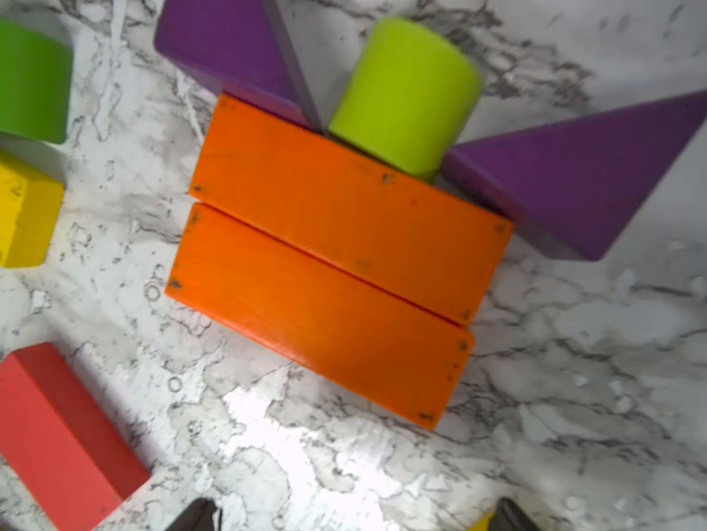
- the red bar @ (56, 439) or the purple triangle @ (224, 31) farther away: The red bar.
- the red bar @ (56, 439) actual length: 6.0 cm.
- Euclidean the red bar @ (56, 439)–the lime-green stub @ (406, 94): 15.0 cm.
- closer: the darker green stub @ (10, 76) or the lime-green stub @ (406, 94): The lime-green stub.
